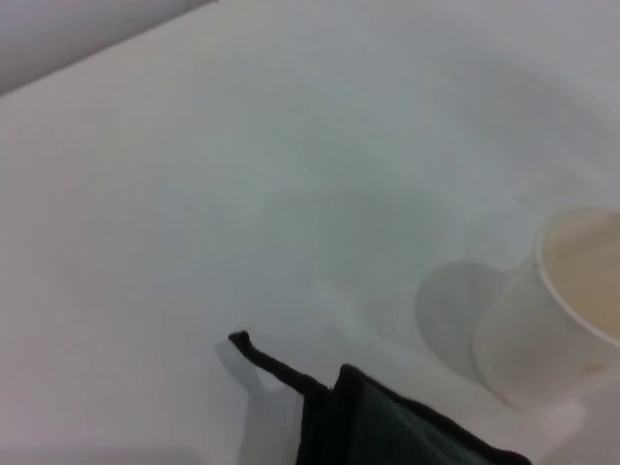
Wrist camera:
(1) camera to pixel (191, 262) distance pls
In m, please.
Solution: 0.280 m
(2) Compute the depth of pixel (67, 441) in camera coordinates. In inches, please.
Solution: 8.7 in
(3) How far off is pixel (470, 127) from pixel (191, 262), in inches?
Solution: 8.5 in
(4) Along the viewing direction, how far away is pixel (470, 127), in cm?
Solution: 39.1 cm
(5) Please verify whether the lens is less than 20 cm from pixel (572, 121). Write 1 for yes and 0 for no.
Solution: 0
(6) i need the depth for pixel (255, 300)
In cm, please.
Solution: 27.6 cm
